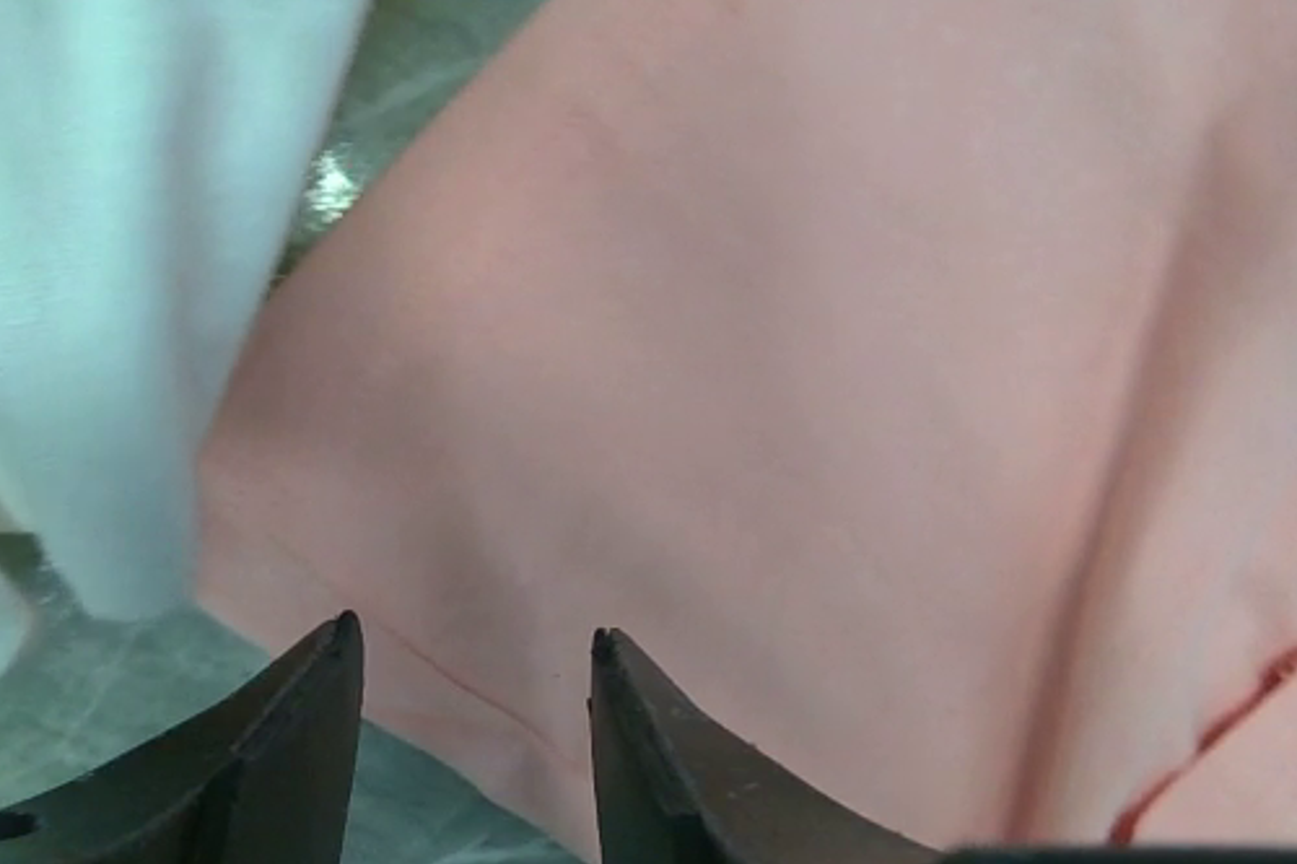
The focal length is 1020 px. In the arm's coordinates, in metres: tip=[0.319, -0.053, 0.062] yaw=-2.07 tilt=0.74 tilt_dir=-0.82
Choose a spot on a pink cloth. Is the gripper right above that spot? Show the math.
Pink cloth: at (849, 315)
Going straight down, the gripper lands at: (414, 571)
Gap right in the image ≈ 0.089 m
Gap up in the image ≈ 0.051 m
Image right, in the arm's axes = (cos(yaw), sin(yaw)) = (cos(-2.07), sin(-2.07)) = (-0.479, -0.878)
Image up, in the arm's axes = (-sin(yaw), cos(yaw)) = (0.878, -0.479)
Move = gap right × image right + gap up × image up = 0.089 × (-0.479, -0.878) + 0.051 × (0.878, -0.479) = (0.002, -0.103) m
New position = tip + move = (0.319, -0.053) + (0.002, -0.103) = (0.321, -0.156) m
Distance to move = √(0.002² + (-0.103)²) = 0.103 m
Lined up (within 0.02 m)? 0.103 ≥ 0.02, so no
